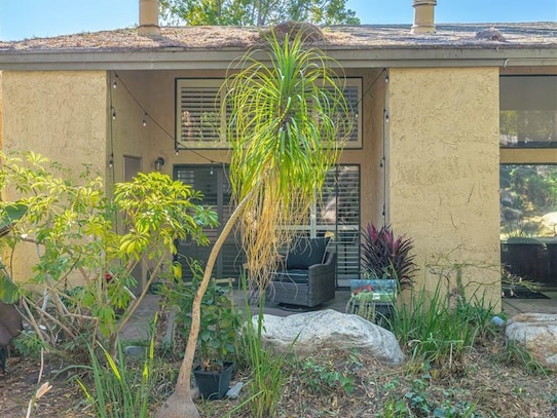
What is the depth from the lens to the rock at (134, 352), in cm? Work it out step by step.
Edges: (123, 351), (145, 352)
Actual span across the line of sight ≈ 26.2 cm
Apparent span = sqrt((145 - 123)^2 + (352 - 351)^2) = 22 px
Focal length ≈ 520 px
Distance = focal length * actual span / apparent span = 520 * 26.2 / 22 = 619.3 cm
